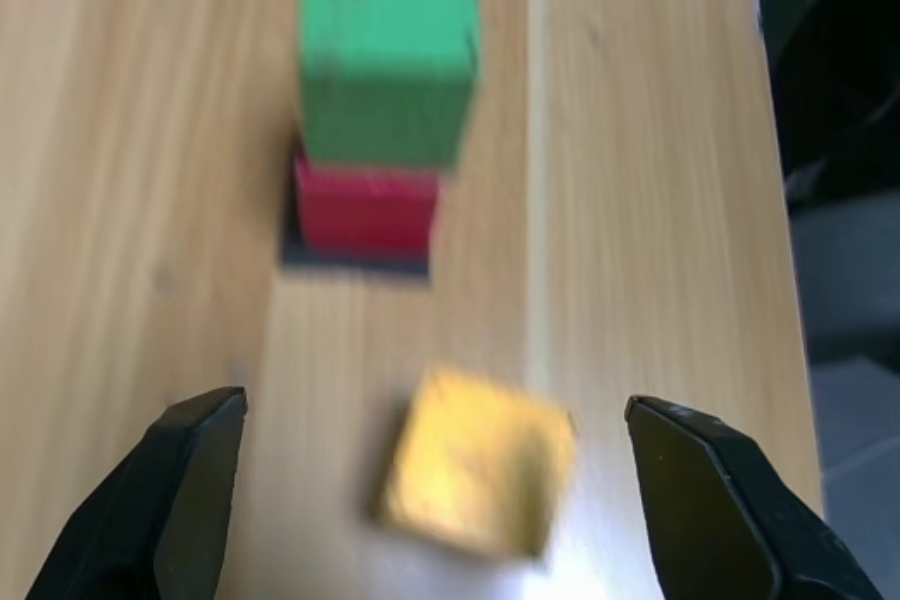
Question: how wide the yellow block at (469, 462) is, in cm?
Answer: Probably around 4.2 cm.

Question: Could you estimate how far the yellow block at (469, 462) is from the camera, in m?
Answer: About 0.161 m.

